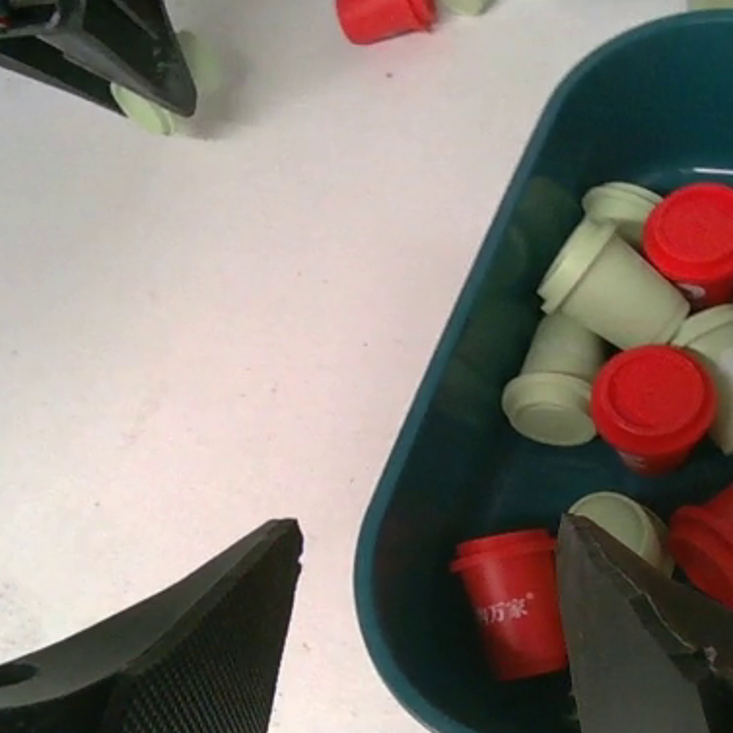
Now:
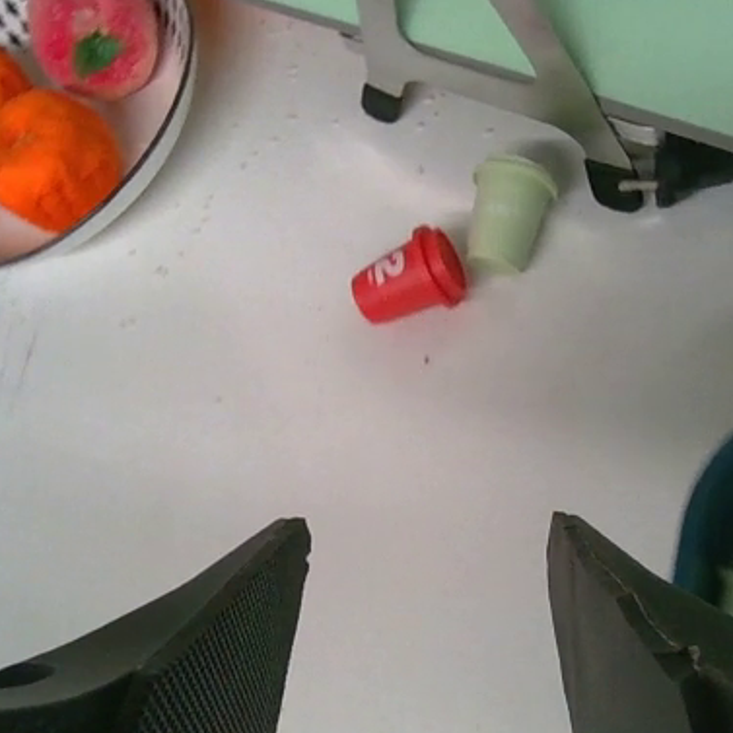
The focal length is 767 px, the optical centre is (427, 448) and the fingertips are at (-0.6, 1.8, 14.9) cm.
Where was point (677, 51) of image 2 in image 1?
out of view
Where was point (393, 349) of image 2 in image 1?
[365, 66]
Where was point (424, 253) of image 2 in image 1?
out of view
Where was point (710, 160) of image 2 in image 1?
out of view
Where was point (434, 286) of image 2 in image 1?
[407, 5]
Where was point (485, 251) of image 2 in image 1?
out of view
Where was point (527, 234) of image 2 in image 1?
out of view
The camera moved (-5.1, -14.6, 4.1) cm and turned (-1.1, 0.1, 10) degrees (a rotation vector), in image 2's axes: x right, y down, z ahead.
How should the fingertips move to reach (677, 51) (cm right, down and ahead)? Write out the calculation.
Same point in image 1: out of view, so can't triangulate
Depth ≈ 25.5 cm
Right of the camera ≈ 8.4 cm
Down from the camera ≈ -13.4 cm
From the fingertips = (right, down, depth) − fingertips = (8.4, -13.4, 25.5) − (-0.6, 1.8, 14.9) = (9.0, -15.2, 10.6) cm
If I closed now, would that point be between the fingertips? no
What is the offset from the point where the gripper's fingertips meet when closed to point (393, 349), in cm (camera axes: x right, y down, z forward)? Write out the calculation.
Same point in image 1: (365, 66)
Lens distortion: small
With the camera's turn undone = (365, 66) rotated by (1.1, -0.1, -10) degrees = (296, 64)
Shift in y = 64 − 349 = -285 px
Pixels from centre = 64 − 448 = -384 px
Depth = (focal length × move down − pixels from centre × move ahead) ÷ shift = (767 × (-14.6) − (-384) × 4.1) ÷ (-285) = (-11198.2 − (-1574.4)) ÷ (-285) = -9623.8 ÷ (-285) = 33.8 cm
Right of the camera = (x − centre x) × depth ÷ focal length = (393 − 427) × 33.8 ÷ 767 = -1.5 cm
Down from the camera = (y − centre y) × depth ÷ focal length = (349 − 448) × 33.8 ÷ 767 = -4.4 cm
From the fingertips = (right, down, depth) − fingertips = (-1.5, -4.4, 33.8) − (-0.6, 1.8, 14.9) = (-0.9, -6.2, 18.9) cm
If I closed now, would that point be between the fingertips? no
